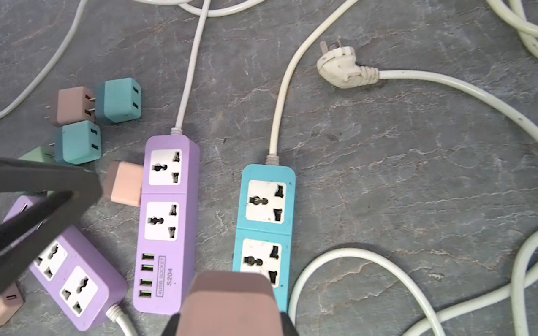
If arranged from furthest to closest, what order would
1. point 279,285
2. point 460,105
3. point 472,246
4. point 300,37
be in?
point 300,37, point 460,105, point 472,246, point 279,285

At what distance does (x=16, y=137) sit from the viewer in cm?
33.5

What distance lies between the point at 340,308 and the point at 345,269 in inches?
1.24

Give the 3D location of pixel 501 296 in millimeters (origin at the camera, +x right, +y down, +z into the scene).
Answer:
(174, 93, 248)

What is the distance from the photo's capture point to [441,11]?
0.304 meters

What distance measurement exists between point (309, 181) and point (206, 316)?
0.222 m

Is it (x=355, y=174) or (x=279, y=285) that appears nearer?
(x=279, y=285)

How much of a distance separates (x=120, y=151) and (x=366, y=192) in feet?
0.874

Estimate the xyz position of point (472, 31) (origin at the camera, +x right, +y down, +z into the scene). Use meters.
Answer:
(0.185, -0.119, 0.297)

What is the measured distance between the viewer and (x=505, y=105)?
0.275m

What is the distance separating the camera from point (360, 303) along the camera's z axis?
262mm

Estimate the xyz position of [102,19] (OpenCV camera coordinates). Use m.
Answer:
(-0.225, -0.188, 0.354)

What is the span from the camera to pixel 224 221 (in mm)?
285

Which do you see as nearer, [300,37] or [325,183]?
[325,183]

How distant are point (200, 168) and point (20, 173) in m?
0.182

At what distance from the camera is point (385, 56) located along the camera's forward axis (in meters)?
0.301

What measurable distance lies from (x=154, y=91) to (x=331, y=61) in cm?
20.0

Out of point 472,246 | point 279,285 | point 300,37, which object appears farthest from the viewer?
point 300,37

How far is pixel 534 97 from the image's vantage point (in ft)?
0.922

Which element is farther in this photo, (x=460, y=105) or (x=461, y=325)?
(x=460, y=105)

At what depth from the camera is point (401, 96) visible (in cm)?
29.2

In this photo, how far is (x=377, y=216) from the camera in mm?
274

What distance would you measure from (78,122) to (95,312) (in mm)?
193
